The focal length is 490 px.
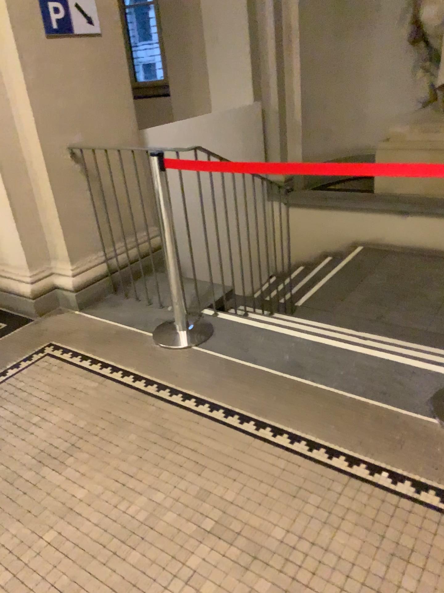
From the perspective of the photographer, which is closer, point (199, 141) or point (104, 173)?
point (104, 173)

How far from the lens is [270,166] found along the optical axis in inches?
82.8

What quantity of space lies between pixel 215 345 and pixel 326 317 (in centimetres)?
136

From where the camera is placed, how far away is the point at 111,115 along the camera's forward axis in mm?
3273

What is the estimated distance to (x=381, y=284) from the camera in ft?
13.8

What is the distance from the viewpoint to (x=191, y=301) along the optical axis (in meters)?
3.15

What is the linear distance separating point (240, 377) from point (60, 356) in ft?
3.40

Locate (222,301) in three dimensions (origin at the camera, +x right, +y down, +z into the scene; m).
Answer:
(0.01, 0.07, 3.24)

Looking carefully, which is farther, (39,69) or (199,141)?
(199,141)

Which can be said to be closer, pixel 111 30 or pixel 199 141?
pixel 111 30

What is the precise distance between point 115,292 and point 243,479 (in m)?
1.96

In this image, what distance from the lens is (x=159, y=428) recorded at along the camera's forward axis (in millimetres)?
2074

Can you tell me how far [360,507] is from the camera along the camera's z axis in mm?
1614

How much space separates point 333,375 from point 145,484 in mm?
993

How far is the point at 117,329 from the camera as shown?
293 cm

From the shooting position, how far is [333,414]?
2.05 meters

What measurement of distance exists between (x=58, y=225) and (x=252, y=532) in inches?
88.3

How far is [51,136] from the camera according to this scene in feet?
9.68

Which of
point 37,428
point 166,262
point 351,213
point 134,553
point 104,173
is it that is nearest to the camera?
point 134,553

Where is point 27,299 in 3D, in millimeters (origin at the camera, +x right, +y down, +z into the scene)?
(-1255, 57, 3160)

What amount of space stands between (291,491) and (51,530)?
83 centimetres

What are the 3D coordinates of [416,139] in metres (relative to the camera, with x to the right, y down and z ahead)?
(1.86, -1.43, 4.63)

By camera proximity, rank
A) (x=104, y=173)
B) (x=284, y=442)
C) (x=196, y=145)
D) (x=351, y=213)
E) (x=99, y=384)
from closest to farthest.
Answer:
(x=284, y=442) → (x=99, y=384) → (x=104, y=173) → (x=196, y=145) → (x=351, y=213)
